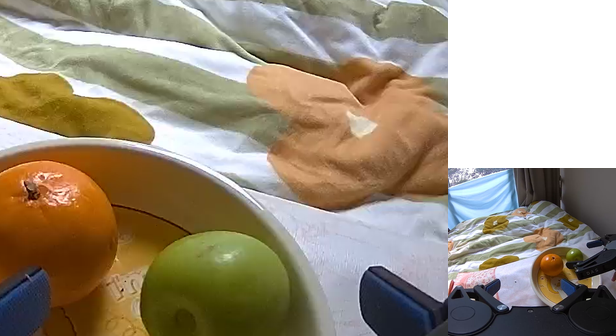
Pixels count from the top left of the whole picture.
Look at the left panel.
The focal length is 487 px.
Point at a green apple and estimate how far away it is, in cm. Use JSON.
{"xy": [214, 302], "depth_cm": 15.3}
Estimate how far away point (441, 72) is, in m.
0.587
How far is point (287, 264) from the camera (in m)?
0.183
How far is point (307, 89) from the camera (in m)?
0.568
